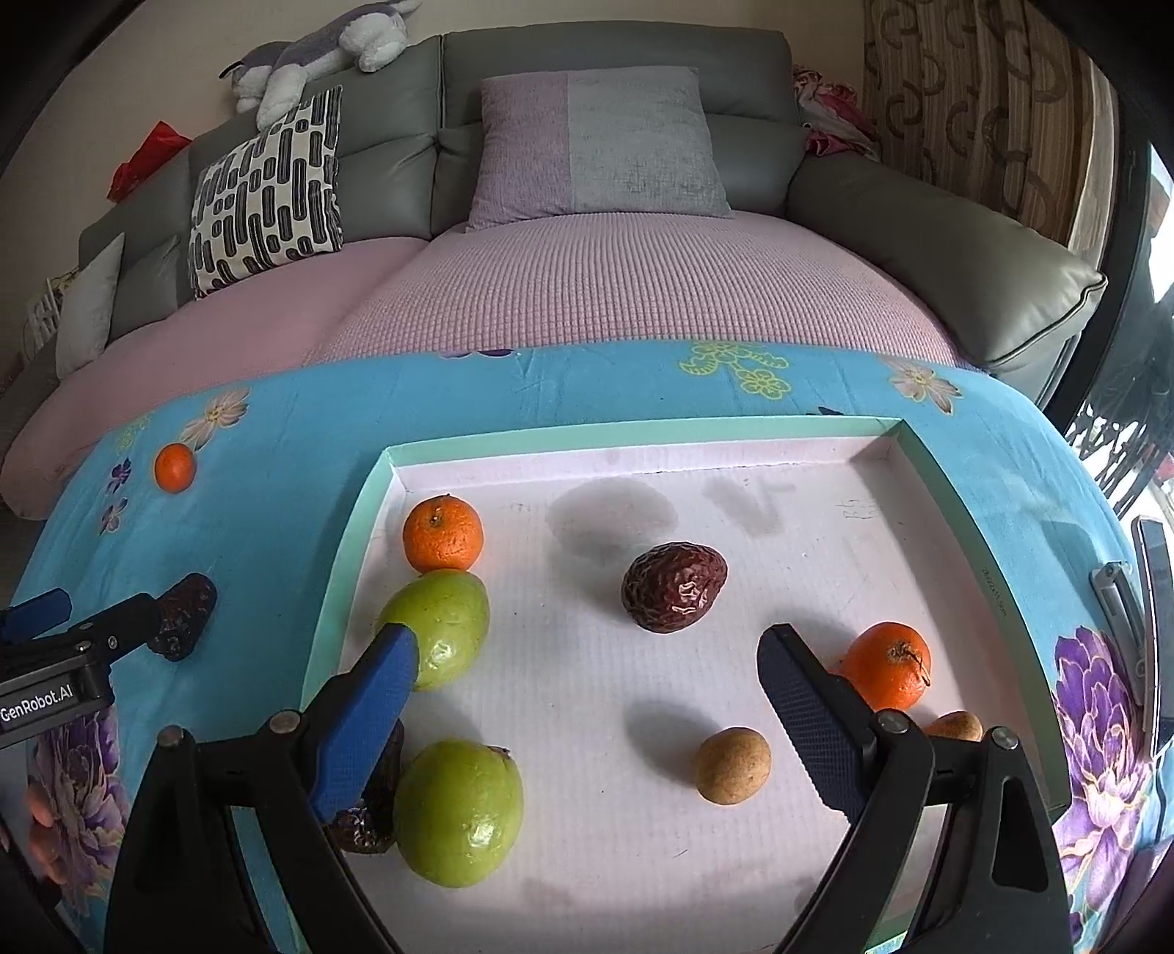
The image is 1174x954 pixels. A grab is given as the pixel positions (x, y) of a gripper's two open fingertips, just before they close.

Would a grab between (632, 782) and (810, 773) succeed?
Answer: Yes

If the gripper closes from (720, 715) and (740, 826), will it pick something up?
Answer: Yes

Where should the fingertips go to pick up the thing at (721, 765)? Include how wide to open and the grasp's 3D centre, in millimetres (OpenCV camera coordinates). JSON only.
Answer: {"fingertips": [[659, 775], [787, 764]], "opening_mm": 44, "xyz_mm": [46, 87, 124]}

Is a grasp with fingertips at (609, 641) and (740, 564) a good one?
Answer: Yes

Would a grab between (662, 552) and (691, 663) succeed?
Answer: Yes

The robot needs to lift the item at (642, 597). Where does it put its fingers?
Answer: [[634, 531], [717, 688]]

